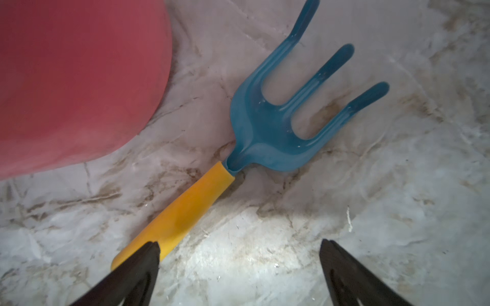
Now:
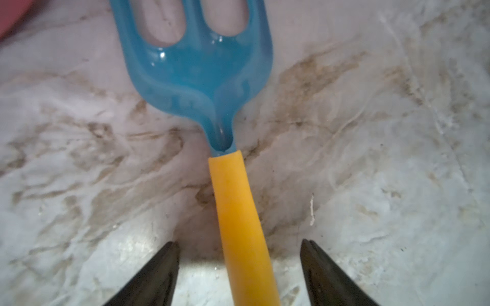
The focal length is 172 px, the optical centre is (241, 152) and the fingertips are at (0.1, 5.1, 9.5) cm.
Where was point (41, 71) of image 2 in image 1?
[160, 141]
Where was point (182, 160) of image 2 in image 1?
[245, 187]
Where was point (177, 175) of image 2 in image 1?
[243, 198]
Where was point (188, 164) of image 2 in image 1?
[249, 190]
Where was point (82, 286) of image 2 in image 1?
[187, 277]
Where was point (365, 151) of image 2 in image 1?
[392, 167]
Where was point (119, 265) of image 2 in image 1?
[209, 263]
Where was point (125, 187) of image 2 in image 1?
[210, 208]
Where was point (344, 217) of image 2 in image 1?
[380, 224]
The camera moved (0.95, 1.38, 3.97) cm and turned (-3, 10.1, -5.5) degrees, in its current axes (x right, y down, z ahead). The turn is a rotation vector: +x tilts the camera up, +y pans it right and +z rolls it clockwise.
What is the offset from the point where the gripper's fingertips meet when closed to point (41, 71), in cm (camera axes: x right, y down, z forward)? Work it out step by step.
Match in image 1: (160, 141)
Lens distortion: small
Without the rotation = (160, 141) rotated by (3, -10.1, 5.5) degrees = (121, 120)
Shift in x = 121 - 41 = 80 px
Pixels from centre = 121 - 241 = -120 px
Depth = (focal length · move right - pixels from centre · move ahead) / shift = (172 · 0.95 - (-120) · 3.97) / 80 = (163.4 - (-476.4)) / 80 = 639.8 / 80 = 8.0 cm
Right of the camera ≈ -9.3 cm
Down from the camera ≈ -3.5 cm
From the fingertips = (right, down, depth) - fingertips = (-9.3, -3.5, 8.0) - (0.1, 5.1, 9.5) = (-9.4, -8.6, -1.5) cm
Between the fingers? no
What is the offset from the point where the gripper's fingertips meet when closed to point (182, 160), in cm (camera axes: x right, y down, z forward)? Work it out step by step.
Match in image 1: (245, 187)
Lens distortion: small
Without the rotation = (245, 187) rotated by (3, -10.1, 5.5) degrees = (212, 177)
Shift in x = 212 - 182 = 30 px
Pixels from centre = 212 - 241 = -29 px
Depth = (focal length · move right - pixels from centre · move ahead) / shift = (172 · 0.95 - (-29) · 3.97) / 30 = (163.4 - (-115.13)) / 30 = 278.53 / 30 = 9.3 cm
Right of the camera = (x - centre x) · depth / focal length = (182 - 241) · 9.3 / 172 = -3.2 cm
Down from the camera = (y - centre y) · depth / focal length = (160 - 152) · 9.3 / 172 = 0.4 cm
From the fingertips = (right, down, depth) - fingertips = (-3.2, 0.4, 9.3) - (0.1, 5.1, 9.5) = (-3.3, -4.7, -0.2) cm
Between the fingers? no
